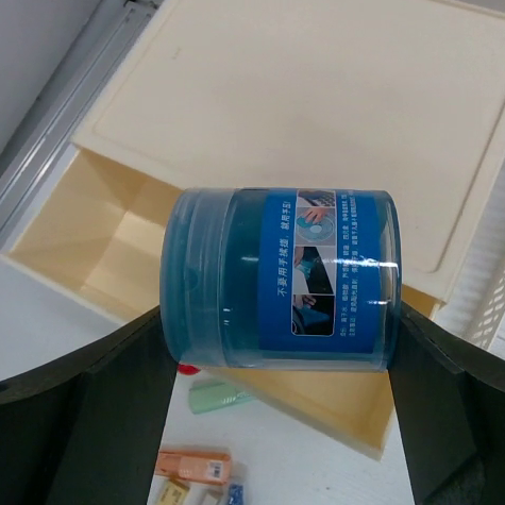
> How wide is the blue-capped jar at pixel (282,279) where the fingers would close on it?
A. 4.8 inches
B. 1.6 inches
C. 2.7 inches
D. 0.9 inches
C
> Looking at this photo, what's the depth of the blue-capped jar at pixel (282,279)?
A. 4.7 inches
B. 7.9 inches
A
